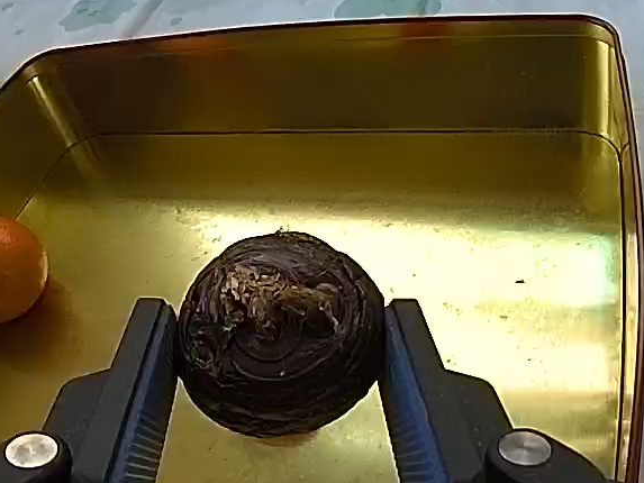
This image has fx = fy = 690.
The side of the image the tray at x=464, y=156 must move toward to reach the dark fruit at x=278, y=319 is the left.
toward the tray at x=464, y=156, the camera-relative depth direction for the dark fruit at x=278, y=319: farther
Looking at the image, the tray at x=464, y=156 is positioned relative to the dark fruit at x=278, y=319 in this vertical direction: up.
